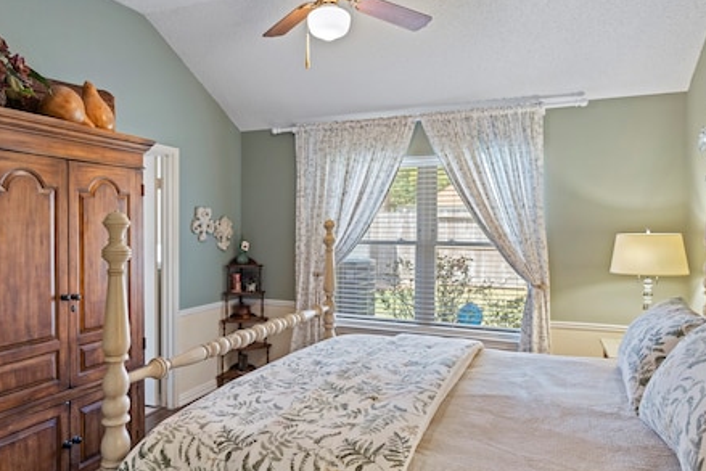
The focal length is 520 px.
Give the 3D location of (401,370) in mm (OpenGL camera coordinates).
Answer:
(186, -529, -2105)

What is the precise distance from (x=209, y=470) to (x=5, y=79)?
6.02 feet

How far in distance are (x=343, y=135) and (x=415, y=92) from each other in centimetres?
75

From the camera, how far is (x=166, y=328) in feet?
13.0

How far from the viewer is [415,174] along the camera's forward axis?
177 inches

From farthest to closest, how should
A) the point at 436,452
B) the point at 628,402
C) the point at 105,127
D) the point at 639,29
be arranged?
the point at 639,29 > the point at 105,127 > the point at 628,402 > the point at 436,452

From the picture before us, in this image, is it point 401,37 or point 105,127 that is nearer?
point 105,127

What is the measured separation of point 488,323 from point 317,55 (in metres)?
2.49

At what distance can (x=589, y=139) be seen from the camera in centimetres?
392

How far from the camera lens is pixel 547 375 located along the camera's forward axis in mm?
2261

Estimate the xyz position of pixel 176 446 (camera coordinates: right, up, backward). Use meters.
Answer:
(-0.51, -0.60, -1.49)

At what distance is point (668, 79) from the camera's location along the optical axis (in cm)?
366

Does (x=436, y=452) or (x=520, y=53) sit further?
(x=520, y=53)

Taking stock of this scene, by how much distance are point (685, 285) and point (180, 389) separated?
3.74 metres

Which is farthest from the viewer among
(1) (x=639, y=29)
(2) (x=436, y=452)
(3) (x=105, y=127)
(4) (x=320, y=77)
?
(4) (x=320, y=77)

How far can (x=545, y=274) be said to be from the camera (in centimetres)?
397

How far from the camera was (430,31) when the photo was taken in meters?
3.52

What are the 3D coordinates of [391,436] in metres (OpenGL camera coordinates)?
(0.10, -0.54, -1.45)

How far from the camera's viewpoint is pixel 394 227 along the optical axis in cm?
458

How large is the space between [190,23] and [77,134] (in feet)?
5.45

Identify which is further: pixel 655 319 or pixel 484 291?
pixel 484 291

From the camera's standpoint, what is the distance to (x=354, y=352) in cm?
242

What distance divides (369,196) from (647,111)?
2.13m
